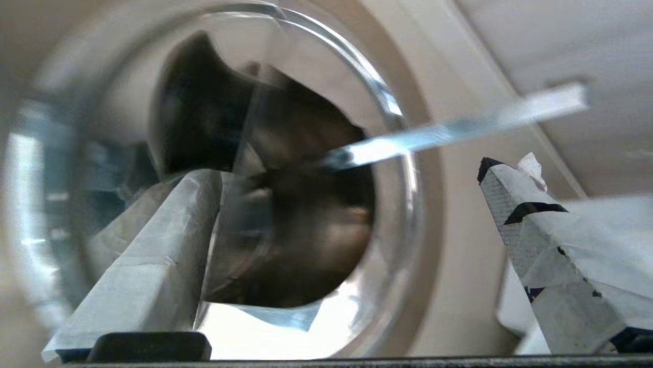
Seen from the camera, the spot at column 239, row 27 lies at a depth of 193 mm.
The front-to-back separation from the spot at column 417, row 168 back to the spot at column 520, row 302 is 44 mm.
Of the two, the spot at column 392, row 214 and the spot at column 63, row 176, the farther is the spot at column 392, row 214.
